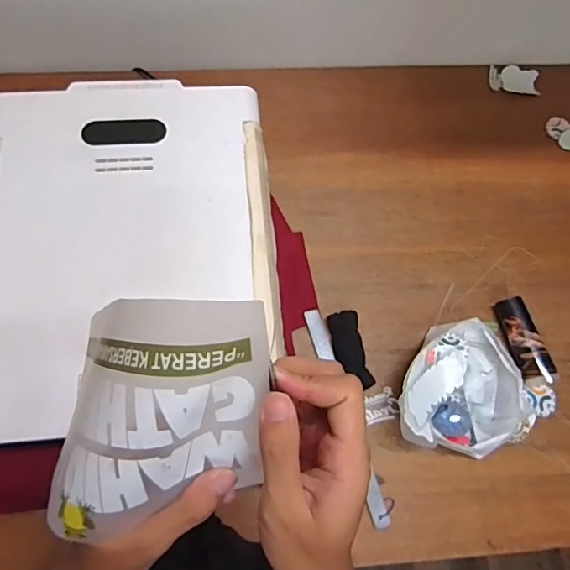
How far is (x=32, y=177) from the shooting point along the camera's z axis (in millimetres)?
644

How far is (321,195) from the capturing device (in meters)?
0.905

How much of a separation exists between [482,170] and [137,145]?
2.160 ft

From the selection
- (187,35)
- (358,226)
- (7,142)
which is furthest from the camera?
(187,35)

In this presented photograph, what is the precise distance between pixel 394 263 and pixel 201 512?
661 millimetres

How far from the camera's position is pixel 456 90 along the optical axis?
1.022m

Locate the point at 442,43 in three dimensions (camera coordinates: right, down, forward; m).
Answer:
(0.342, -0.529, 1.047)

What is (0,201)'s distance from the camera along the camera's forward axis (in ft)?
2.073

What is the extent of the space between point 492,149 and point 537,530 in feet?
2.211

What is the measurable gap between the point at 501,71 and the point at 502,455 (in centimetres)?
77.8

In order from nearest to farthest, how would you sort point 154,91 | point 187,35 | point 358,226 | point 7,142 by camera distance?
1. point 7,142
2. point 154,91
3. point 358,226
4. point 187,35

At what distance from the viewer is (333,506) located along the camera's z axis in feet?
0.817

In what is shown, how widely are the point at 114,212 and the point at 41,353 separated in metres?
0.212

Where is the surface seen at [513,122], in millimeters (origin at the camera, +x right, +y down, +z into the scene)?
(467, -336, 1004)

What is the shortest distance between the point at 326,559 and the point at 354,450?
58mm

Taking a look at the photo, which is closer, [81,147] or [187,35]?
[81,147]

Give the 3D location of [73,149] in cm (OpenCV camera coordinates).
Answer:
(-30.7, -19.6, 66.5)

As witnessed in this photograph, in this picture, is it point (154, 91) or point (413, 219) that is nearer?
point (154, 91)

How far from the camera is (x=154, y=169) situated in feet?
2.237

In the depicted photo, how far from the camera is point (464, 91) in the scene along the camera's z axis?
3.347ft

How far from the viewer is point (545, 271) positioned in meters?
0.910

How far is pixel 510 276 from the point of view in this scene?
2.935 feet

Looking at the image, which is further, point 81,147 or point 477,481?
point 477,481
